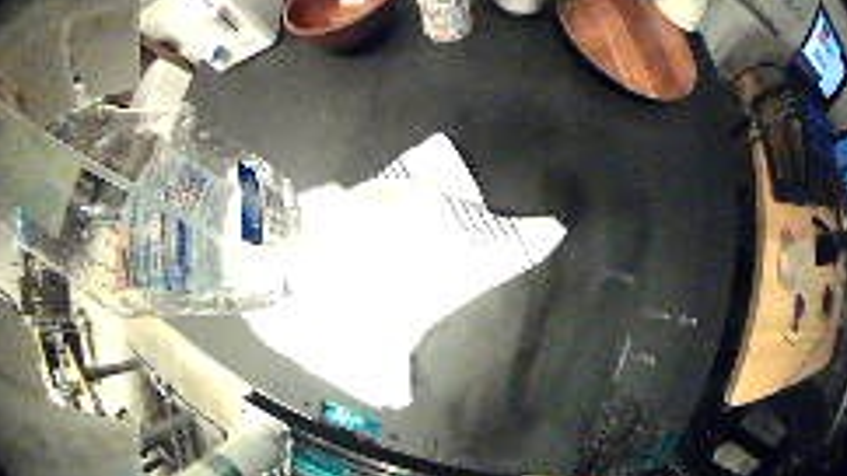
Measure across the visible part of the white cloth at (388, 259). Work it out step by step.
Physical span: about 21.9 cm
Endpoints: (312, 189), (447, 315)
Span in pixels = sqrt((447 - 312)^2 + (315 - 189)^2) = 185 px
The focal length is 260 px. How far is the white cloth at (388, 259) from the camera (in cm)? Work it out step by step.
Distance from the camera = focal length * physical span / span in pixels = 260 * 21.9 / 185 = 30.8 cm
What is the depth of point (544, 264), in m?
0.307
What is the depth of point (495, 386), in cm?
30.1
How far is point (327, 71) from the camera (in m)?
0.389
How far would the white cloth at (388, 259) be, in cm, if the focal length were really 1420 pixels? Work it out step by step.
Distance from the camera = focal length * physical span / span in pixels = 1420 * 21.9 / 185 = 168.1 cm
